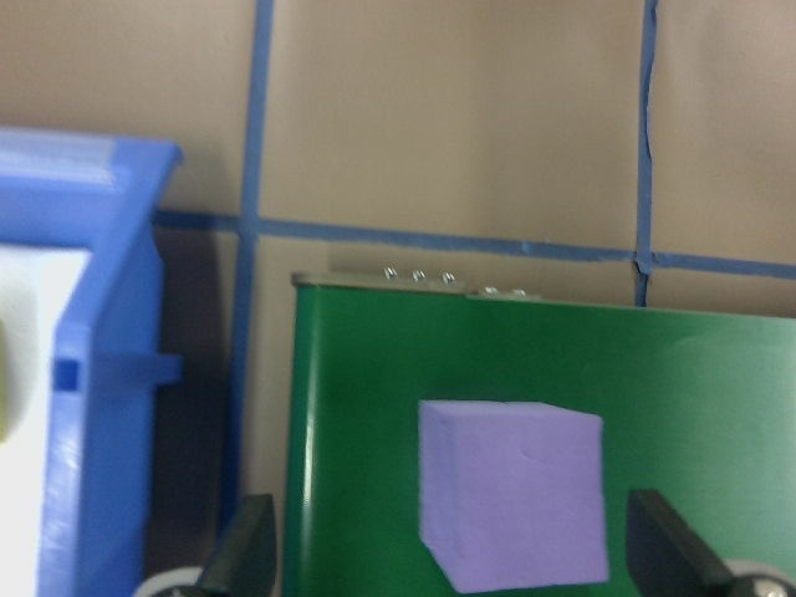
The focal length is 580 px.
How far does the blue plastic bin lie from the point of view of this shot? I'd say 25.7 cm.
